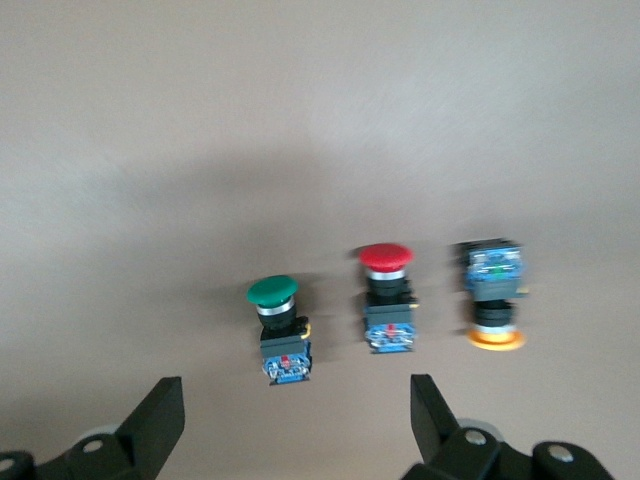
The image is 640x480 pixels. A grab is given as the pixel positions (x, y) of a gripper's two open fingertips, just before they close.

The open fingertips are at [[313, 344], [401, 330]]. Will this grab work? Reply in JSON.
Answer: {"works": false, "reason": "finger_hits_object"}

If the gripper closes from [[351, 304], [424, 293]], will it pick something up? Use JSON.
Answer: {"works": true}

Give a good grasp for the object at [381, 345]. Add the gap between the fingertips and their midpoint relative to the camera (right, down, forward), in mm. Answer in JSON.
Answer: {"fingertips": [[349, 297], [427, 291]], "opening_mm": 60, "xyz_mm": [50, 41, 296]}

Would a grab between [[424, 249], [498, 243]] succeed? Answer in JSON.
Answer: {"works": false, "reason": "finger_hits_object"}

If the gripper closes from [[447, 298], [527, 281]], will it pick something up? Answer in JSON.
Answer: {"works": true}

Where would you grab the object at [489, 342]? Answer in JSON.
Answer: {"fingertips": [[450, 293], [522, 284]]}

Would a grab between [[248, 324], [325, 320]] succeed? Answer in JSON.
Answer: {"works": true}

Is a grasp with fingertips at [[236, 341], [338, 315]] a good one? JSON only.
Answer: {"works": true}

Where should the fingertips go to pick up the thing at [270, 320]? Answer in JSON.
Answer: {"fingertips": [[249, 330], [323, 319]]}

